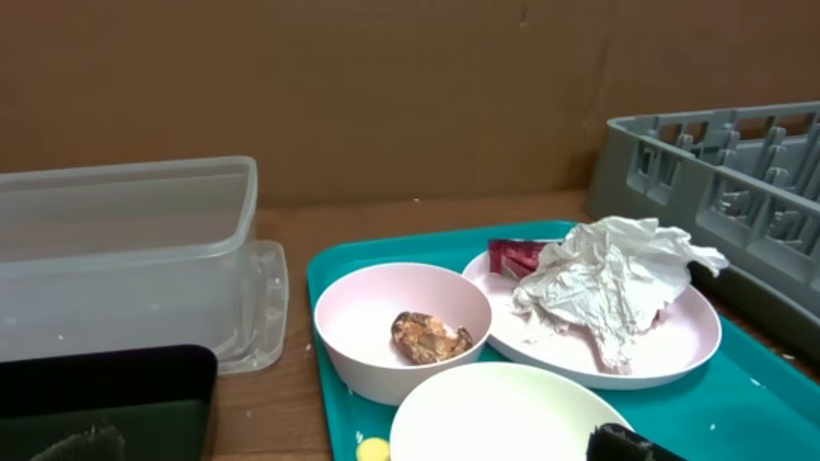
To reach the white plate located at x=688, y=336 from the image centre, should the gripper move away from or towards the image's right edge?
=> Towards
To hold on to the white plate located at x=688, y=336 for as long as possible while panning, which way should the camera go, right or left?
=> Right
